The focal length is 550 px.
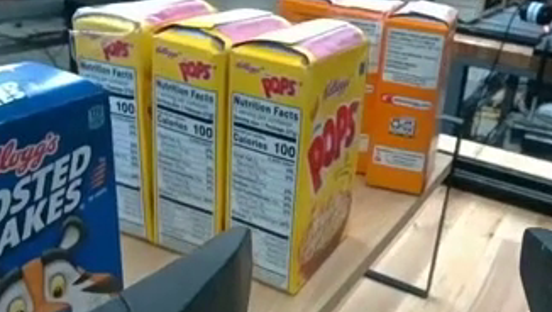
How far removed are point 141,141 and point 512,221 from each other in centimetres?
51.8

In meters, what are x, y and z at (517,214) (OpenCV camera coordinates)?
(0.307, 0.074, 0.666)

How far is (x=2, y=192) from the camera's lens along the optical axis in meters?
0.165

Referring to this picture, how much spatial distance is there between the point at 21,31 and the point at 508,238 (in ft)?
12.430

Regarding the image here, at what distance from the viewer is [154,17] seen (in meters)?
0.286

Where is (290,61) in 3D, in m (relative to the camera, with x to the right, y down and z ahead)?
(0.007, -0.041, 0.238)

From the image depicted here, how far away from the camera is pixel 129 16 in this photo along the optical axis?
0.281m

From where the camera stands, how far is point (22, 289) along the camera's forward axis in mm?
179

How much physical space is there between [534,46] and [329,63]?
168.0cm

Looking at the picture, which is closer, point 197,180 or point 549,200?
point 197,180

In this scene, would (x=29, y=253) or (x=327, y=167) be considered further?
(x=327, y=167)

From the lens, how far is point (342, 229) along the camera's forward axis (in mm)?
321

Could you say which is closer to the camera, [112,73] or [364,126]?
[112,73]

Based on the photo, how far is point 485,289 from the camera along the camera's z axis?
52.5cm

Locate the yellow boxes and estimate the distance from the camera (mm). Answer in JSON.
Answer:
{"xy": [237, 119], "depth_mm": 259}

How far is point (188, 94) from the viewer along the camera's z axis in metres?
0.266

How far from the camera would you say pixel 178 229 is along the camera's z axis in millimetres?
303

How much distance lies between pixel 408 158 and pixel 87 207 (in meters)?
0.240
